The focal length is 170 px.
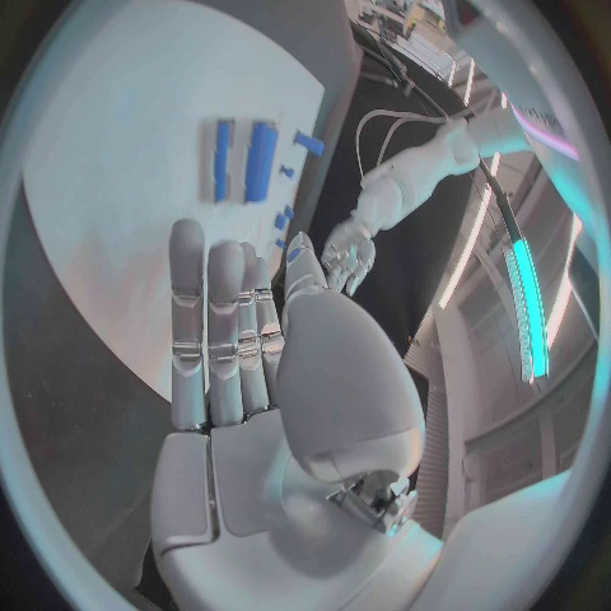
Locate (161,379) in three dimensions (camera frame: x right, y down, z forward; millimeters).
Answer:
(-148, 65, 142)

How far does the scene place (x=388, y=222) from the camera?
1.148ft

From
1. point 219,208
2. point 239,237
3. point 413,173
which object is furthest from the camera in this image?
point 413,173

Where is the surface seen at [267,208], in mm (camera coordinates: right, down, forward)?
(-49, -120, 248)

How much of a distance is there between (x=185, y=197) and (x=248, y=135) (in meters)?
0.067

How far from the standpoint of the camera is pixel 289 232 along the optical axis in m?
0.485

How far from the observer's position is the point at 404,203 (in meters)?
0.333

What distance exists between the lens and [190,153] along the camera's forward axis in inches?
3.37

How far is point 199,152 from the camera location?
9.2cm

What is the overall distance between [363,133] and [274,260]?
593 mm

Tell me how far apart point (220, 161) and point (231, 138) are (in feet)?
0.054

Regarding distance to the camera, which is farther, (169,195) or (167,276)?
(167,276)

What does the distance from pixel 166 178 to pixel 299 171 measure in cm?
29.5

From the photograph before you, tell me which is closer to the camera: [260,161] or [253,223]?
[260,161]

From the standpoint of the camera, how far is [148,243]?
0.085 metres

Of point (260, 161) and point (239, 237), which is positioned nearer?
point (260, 161)

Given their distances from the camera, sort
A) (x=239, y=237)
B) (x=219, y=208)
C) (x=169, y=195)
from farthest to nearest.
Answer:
(x=239, y=237) → (x=219, y=208) → (x=169, y=195)

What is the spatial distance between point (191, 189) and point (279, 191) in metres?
0.184

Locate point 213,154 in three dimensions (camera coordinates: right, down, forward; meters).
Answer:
(-0.065, -0.090, 0.100)

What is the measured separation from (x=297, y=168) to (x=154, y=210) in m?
0.277

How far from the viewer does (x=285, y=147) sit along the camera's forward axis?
203mm

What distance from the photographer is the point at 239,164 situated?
126mm

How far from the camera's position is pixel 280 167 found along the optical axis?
0.219m
